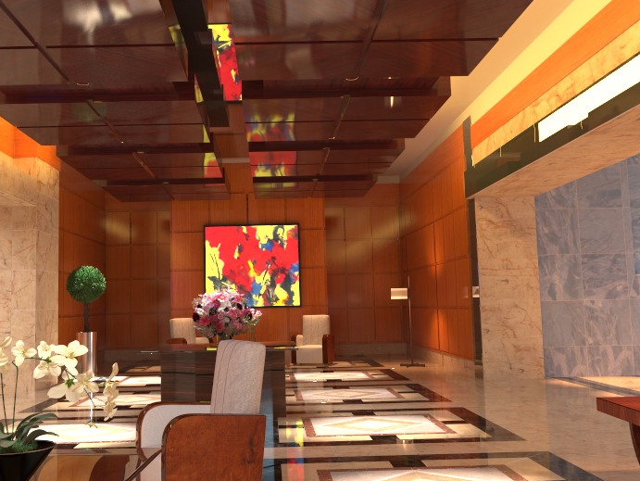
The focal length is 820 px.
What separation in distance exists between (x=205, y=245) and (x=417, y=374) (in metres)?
5.62

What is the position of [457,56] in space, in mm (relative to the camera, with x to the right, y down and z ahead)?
(1192, -1599, 7166)

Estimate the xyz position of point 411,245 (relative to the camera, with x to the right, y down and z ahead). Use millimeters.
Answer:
(1980, 95, 17907)

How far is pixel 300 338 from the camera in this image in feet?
53.4

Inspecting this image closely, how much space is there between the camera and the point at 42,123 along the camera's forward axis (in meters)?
9.14

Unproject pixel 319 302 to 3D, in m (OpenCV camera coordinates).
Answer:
(-0.02, 1.28, 17.03)

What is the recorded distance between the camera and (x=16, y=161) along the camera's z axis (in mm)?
12201

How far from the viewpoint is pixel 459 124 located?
13437mm

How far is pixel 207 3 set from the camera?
8026 millimetres

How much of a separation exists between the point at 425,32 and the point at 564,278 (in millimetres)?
7219

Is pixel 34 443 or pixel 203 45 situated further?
pixel 203 45

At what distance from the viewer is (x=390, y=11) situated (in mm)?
5976

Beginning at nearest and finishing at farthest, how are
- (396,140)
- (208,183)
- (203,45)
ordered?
1. (203,45)
2. (396,140)
3. (208,183)

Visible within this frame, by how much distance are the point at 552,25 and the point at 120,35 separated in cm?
500

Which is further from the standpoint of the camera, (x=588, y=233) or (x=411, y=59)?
(x=588, y=233)

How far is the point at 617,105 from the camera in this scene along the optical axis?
23.7 ft

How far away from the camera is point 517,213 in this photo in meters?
12.6

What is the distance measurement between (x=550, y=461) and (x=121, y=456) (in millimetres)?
3516

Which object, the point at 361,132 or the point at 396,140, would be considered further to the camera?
the point at 396,140

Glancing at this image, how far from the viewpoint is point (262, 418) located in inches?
178

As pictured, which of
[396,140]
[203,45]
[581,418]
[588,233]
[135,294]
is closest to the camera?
[581,418]

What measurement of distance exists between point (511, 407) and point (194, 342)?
8516 mm

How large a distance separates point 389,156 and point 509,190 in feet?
5.89
